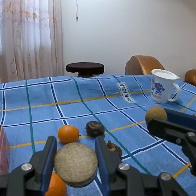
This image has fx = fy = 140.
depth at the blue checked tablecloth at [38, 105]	0.373 metres.
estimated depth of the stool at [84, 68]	2.078 metres.
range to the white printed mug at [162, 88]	0.438 metres.
